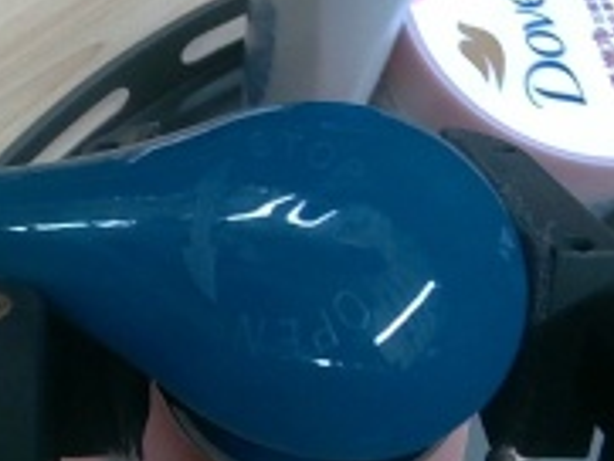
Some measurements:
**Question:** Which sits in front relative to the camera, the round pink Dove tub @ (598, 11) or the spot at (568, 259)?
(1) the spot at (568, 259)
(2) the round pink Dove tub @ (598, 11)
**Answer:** (1) the spot at (568, 259)

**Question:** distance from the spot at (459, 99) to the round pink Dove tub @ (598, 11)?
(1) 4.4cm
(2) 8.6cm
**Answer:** (1) 4.4cm

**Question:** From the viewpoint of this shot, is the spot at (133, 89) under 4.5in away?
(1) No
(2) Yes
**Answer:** (1) No

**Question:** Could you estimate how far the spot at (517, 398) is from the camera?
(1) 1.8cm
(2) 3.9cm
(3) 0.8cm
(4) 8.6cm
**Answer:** (4) 8.6cm

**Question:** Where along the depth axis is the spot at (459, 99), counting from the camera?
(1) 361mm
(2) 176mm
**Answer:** (2) 176mm

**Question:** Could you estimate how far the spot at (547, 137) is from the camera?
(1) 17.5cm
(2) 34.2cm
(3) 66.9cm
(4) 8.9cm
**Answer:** (1) 17.5cm

